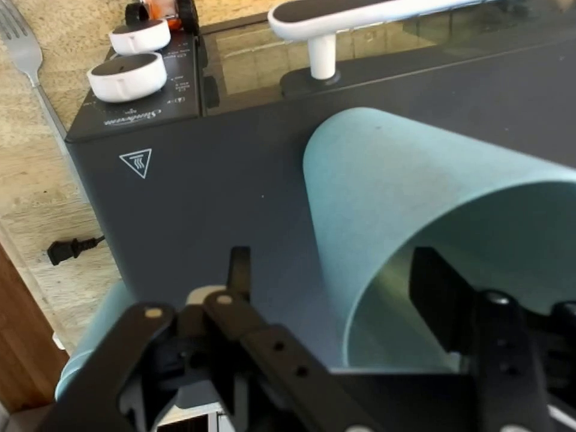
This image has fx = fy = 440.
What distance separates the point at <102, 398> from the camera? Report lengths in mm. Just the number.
83
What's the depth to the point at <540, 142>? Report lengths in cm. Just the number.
25.7
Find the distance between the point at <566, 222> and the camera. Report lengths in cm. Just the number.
14.5
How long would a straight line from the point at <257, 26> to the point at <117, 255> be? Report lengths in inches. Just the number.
8.2
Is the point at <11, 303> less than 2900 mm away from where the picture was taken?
Yes.
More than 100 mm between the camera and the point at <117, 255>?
Yes.
